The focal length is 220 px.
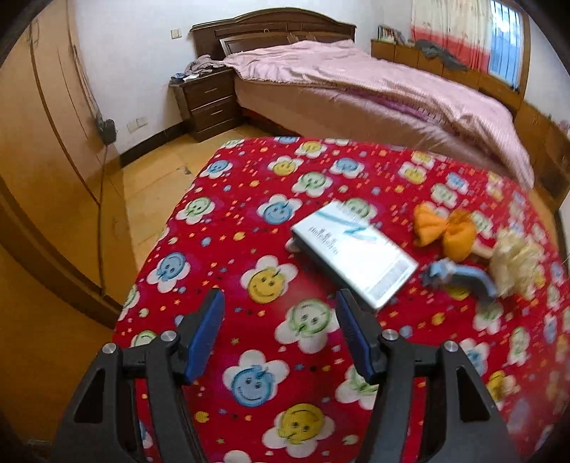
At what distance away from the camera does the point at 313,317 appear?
0.138m

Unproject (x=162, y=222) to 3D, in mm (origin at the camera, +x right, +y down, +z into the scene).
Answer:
(-616, -49, 987)

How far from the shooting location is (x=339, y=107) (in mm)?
848

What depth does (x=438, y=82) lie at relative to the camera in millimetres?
1095

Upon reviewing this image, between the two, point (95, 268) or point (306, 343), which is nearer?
point (306, 343)

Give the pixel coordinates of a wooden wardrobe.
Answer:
[45,117]

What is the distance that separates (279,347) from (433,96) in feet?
3.192

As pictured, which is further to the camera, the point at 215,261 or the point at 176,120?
the point at 176,120

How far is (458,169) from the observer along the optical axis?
243 mm

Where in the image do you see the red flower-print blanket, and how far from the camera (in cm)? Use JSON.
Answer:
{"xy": [249, 200], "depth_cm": 21.8}

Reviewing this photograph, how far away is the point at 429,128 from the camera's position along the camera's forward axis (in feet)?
2.003

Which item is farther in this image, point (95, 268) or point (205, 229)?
point (95, 268)

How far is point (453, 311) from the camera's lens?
0.125 meters

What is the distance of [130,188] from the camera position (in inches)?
48.37

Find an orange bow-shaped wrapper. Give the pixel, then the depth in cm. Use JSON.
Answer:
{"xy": [446, 232], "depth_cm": 15.5}

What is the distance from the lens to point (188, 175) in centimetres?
123.2

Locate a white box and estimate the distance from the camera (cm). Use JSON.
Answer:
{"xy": [353, 257], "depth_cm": 14.5}

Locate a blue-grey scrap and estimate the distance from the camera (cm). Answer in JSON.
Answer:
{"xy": [460, 278], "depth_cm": 13.2}

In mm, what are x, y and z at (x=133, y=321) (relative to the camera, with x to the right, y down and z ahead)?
(-123, 73, 137)

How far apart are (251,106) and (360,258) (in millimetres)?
1544

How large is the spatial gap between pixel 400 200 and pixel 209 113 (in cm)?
161.0

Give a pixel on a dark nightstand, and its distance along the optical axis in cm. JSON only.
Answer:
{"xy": [210, 103], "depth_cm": 135.0}

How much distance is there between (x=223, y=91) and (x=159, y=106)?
0.555m
